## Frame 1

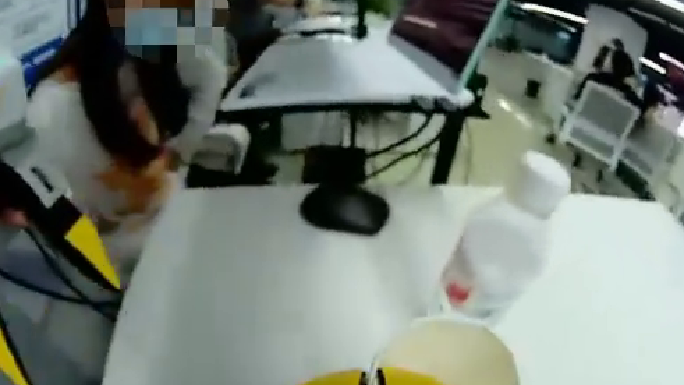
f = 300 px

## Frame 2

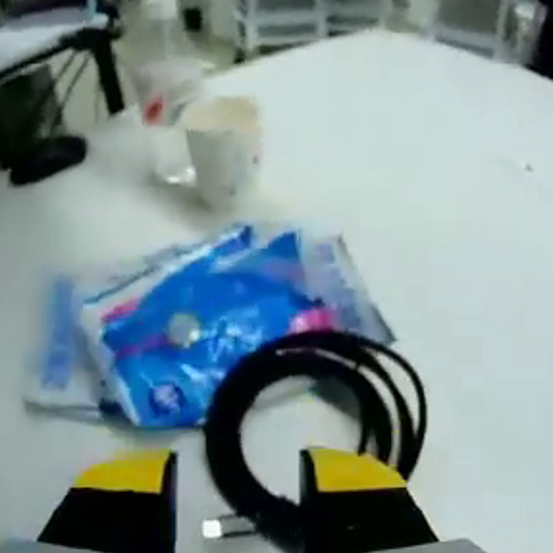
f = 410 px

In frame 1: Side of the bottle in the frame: right.
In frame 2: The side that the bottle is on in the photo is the left.
